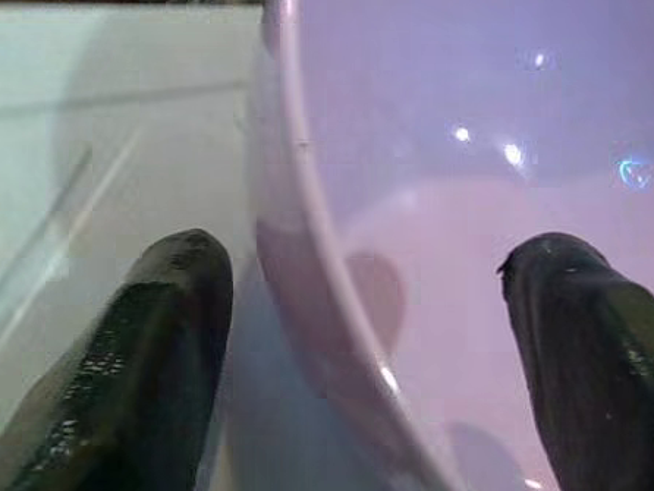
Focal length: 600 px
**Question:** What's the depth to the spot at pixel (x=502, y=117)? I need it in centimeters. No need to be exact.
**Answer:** roughly 16 centimeters

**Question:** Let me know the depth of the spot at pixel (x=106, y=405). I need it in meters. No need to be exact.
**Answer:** roughly 0.06 meters

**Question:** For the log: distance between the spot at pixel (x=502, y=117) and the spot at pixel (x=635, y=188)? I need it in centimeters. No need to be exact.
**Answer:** roughly 5 centimeters

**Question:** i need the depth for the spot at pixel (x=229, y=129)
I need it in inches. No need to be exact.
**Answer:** roughly 6 inches

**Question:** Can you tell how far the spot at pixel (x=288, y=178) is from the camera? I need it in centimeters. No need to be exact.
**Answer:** roughly 7 centimeters

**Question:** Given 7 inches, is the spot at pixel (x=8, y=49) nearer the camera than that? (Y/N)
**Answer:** Y

